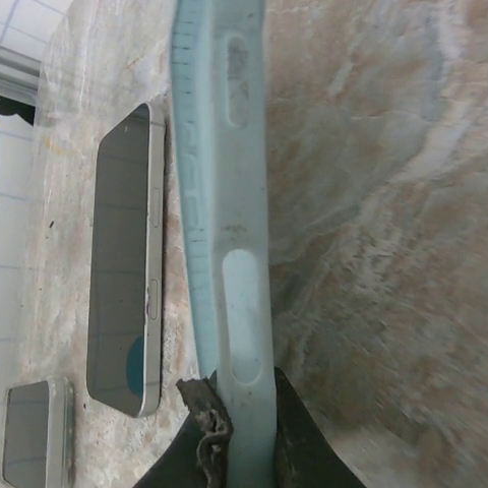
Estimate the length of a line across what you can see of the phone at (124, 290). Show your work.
Real size ≈ 14.5 cm
Edges: (122, 412), (128, 116)
Size in pixels = √((128 - 122)² + (412 - 116)²) = 296 px
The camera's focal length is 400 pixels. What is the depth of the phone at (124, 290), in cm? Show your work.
Distance from the camera = focal length · real size / size in pixels = 400 · 14.5 / 296 = 19.6 cm
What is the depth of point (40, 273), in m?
0.343
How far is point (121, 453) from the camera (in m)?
0.192
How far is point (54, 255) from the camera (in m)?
0.317
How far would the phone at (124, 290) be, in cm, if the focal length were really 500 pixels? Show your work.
Distance from the camera = focal length · real size / size in pixels = 500 · 14.5 / 296 = 24.5 cm
